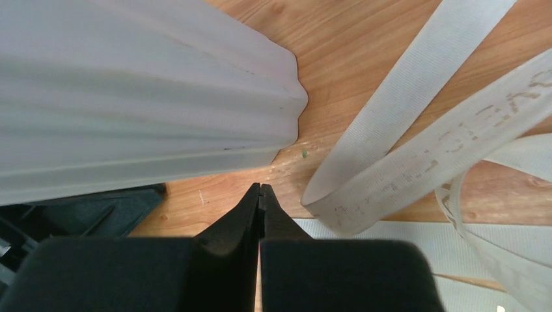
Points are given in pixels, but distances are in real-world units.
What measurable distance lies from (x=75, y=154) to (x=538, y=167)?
155 mm

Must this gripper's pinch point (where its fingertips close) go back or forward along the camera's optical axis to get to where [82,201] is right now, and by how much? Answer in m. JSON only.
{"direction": "forward", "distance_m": 0.061}

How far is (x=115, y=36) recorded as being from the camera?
6.9cm

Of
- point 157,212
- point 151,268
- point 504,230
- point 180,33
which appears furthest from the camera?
point 157,212

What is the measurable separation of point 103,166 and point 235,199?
0.118 meters

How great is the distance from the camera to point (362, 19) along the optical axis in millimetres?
142

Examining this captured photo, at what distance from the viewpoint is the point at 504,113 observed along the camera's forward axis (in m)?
0.096

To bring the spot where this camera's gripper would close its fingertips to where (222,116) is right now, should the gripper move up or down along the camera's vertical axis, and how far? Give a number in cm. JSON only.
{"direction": "up", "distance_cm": 3.3}

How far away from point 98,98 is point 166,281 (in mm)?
56

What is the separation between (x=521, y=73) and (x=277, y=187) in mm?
124

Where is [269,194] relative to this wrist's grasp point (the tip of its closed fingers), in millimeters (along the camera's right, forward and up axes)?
(4, -25, 2)

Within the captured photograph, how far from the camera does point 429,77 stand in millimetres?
126

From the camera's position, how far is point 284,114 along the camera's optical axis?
5.63 inches

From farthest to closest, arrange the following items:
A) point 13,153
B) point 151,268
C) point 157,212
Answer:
point 157,212 > point 13,153 > point 151,268

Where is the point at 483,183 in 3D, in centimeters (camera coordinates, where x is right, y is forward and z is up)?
(8.9, 11.7, -1.2)

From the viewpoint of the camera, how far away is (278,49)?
0.496 ft

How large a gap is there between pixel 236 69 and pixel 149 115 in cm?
3.9

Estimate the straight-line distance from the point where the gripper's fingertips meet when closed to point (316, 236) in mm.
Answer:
42

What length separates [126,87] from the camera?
7.1 centimetres

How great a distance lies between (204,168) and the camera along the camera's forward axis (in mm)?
118

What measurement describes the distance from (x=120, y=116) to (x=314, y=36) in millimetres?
118

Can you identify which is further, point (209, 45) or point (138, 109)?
point (209, 45)

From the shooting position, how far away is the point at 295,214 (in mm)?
167

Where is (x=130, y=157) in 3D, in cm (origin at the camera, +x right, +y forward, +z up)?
(-4.4, 8.5, -0.1)

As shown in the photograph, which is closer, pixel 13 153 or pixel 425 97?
pixel 13 153

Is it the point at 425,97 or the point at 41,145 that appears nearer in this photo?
the point at 41,145

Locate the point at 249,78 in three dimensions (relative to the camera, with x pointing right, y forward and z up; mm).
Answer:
(-9, 110, 30)
